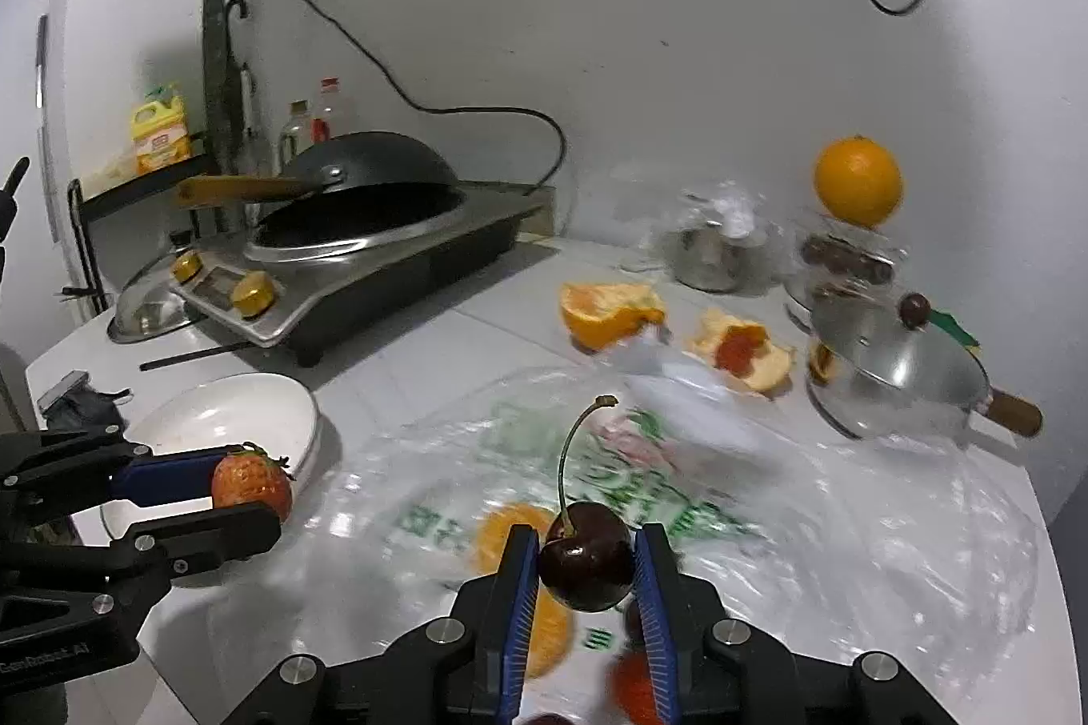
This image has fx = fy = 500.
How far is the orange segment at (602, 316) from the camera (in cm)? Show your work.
Actual size ≈ 8.4 cm
Edge pixels: (562, 316), (665, 316)
Size in the image = 665 − 562 = 103 px
Distance = focal length × actual size ÷ size in the image = 500 × 8.4 ÷ 103 = 40.8 cm
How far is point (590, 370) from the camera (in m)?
0.263
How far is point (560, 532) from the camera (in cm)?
12.0
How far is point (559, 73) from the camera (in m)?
0.571
